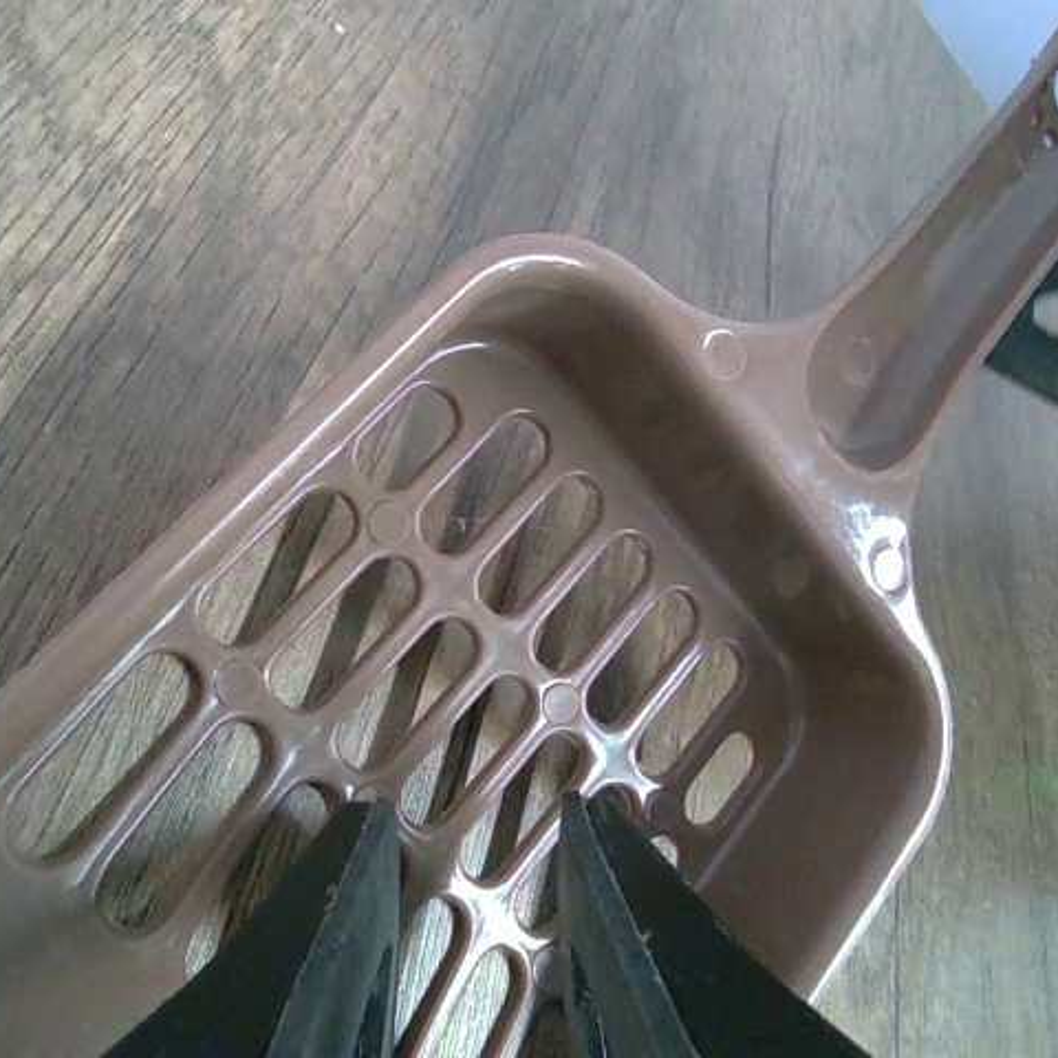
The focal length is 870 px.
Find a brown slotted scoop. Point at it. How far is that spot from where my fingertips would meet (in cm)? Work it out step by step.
Where the fingertips would meet: pixel (479, 851), depth ≈ 9.5 cm
Brown slotted scoop: pixel (594, 527), depth ≈ 11.1 cm
Ahead = object depth − fingertip depth = 11.1 − 9.5 = 1.6 cm
Right of the fingertips ≈ 1.5 cm
Down from the fingertips ≈ -3.6 cm
Distance = √(ahead² + right² + down²) = √(1.6² + 1.5² + (-3.6)²) = 4.2 cm
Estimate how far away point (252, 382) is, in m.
0.108
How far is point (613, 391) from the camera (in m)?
0.100
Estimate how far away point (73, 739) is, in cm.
8.4
